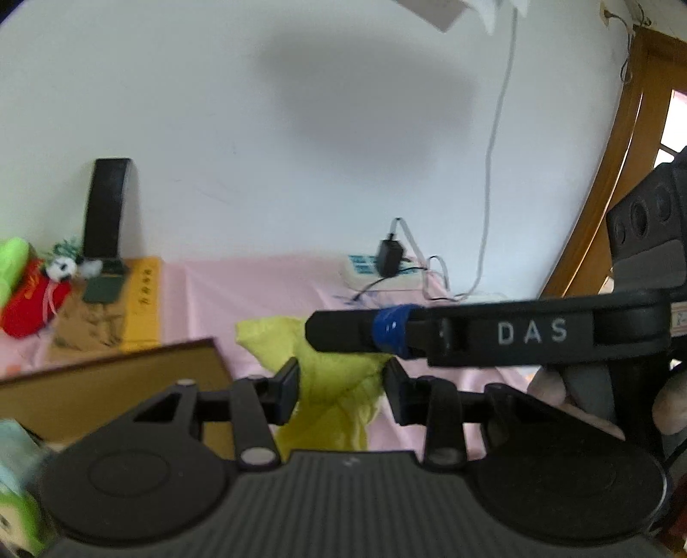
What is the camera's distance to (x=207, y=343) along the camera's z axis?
0.28 metres

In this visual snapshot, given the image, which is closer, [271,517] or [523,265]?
[271,517]

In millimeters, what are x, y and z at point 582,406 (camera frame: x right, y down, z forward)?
(103, 55, 110)

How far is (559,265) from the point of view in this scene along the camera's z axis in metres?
1.34

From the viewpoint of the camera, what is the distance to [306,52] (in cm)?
43.1

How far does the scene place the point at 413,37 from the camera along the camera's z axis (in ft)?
1.57

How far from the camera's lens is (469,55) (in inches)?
21.50

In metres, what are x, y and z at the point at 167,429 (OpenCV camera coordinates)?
(-0.045, 0.035, 0.061)

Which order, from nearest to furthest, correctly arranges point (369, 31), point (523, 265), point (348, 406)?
1. point (348, 406)
2. point (369, 31)
3. point (523, 265)

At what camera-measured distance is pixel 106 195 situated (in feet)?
1.23

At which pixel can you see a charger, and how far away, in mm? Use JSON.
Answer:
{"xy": [387, 262], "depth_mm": 600}

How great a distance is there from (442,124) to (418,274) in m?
0.34

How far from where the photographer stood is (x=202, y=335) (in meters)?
0.41

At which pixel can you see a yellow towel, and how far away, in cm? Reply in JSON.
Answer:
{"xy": [339, 378], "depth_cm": 13.8}

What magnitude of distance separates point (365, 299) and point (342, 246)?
158 mm

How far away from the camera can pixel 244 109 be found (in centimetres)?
44.9

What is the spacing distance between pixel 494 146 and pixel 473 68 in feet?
0.75

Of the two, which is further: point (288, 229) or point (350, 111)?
point (288, 229)

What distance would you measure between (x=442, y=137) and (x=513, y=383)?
538 millimetres
